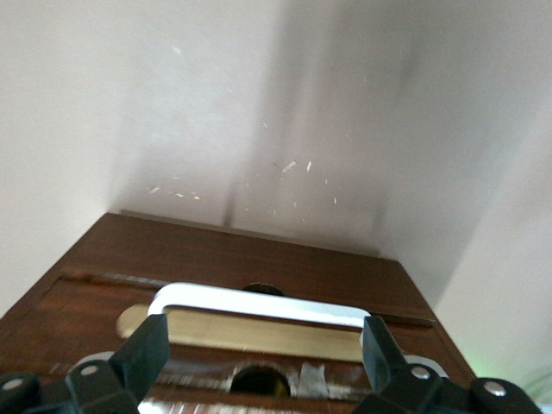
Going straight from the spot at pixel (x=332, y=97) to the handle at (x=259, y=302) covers 20.9cm.
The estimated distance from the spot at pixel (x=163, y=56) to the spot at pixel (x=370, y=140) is 21.4cm.
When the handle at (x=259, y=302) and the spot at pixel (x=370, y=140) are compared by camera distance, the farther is the spot at pixel (x=370, y=140).
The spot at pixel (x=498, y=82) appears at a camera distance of 32.7cm.
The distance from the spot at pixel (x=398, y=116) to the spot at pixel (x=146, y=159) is 25.9cm.
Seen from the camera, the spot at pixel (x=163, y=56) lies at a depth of 29.9cm.
